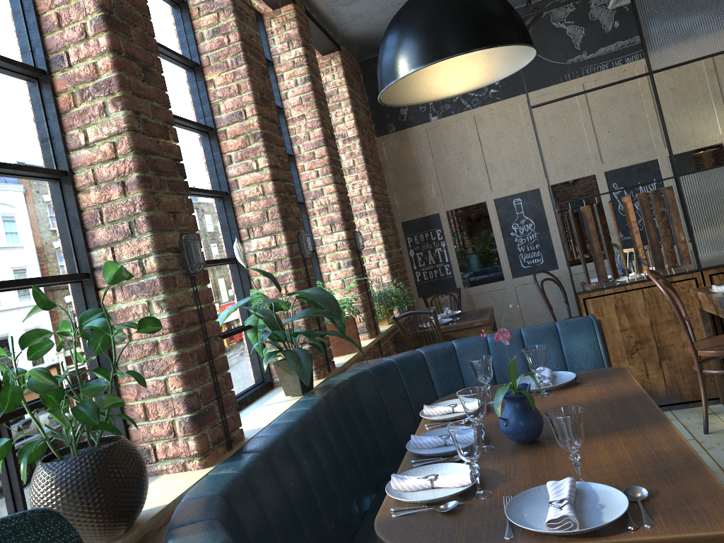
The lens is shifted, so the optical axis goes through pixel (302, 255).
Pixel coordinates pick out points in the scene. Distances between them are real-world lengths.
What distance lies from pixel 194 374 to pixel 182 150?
4.17 ft

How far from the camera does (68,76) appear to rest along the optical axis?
204 centimetres

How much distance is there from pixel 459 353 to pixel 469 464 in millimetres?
1354

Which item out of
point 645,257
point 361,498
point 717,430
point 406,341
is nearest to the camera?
point 361,498

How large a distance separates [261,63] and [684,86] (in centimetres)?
404

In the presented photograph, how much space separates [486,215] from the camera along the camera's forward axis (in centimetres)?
590

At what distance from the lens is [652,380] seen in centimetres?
394

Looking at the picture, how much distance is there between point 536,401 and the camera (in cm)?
242

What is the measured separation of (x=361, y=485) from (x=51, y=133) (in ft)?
5.83

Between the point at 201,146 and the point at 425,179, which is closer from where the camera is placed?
the point at 201,146

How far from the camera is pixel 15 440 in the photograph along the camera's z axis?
1.54 m

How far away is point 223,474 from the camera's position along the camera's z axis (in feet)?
6.01

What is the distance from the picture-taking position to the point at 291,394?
2.79 m

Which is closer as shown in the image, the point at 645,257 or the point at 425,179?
the point at 645,257

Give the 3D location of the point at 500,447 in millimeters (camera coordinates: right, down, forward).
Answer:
(633, 614, 1994)

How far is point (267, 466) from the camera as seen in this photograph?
1954 mm

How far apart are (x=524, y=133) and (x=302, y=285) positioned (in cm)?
354

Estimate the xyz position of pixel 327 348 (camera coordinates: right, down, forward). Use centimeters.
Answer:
(13, 50, 335)

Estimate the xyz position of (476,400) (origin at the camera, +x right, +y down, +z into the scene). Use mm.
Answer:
(550, 460, 1974)

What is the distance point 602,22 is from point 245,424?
5037 millimetres

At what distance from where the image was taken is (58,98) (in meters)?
2.06

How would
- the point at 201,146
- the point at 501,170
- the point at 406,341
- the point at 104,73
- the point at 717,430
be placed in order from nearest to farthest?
the point at 104,73 < the point at 201,146 < the point at 717,430 < the point at 406,341 < the point at 501,170

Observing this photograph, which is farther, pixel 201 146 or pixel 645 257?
pixel 645 257
